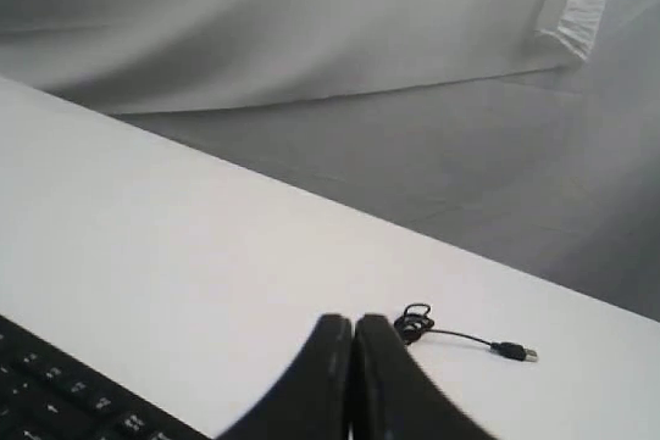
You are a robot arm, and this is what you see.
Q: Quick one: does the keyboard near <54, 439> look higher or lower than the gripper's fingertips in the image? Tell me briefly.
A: In the image, the keyboard near <54, 439> appears lower than the gripper's fingertips.
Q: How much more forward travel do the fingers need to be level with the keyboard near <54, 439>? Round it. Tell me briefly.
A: Looking down the gripper's axis, the fingertips are behind the keyboard near <54, 439> by 0.15 metres.
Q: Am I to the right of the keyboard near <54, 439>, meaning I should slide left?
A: Yes
